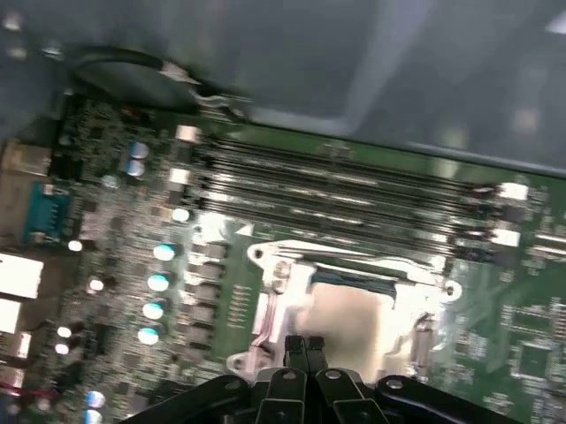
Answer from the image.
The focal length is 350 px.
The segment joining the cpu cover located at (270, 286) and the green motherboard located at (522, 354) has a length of 12.5 cm.
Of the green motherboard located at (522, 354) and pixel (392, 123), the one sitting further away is the green motherboard located at (522, 354).
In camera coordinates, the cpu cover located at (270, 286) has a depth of 17.0 cm.
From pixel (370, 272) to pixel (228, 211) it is 7.5 cm.
